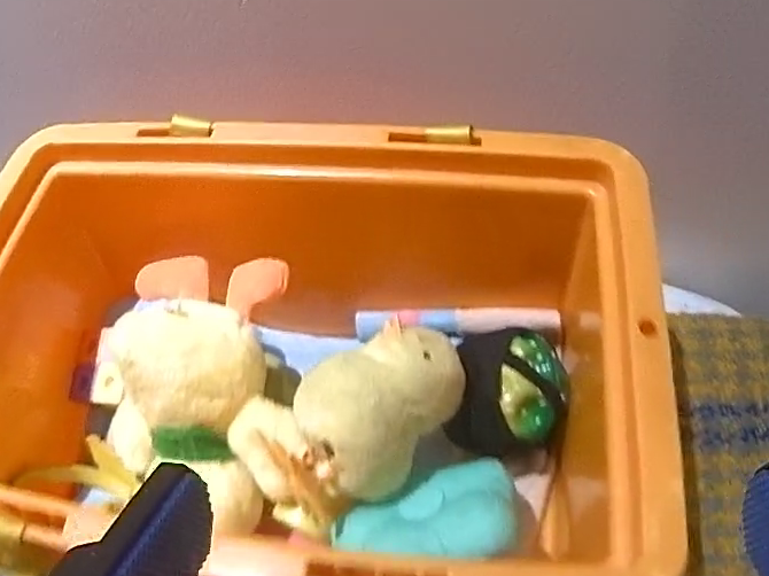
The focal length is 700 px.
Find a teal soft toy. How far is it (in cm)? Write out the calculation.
Pixel: (433, 510)
Edge pixels: (351, 508), (519, 508)
Size in the image = 519 − 351 = 168 px
Real size ≈ 7.1 cm
Distance = focal length × real size / size in the image = 700 × 7.1 / 168 = 29.6 cm
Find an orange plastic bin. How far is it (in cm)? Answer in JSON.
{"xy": [651, 406], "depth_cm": 22.6}
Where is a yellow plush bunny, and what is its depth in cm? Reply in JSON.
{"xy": [186, 378], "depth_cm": 28.5}
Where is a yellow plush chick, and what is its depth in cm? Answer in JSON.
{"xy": [381, 401], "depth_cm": 28.8}
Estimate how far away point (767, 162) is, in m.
0.371
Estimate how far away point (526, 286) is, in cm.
36.2
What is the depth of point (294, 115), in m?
0.377
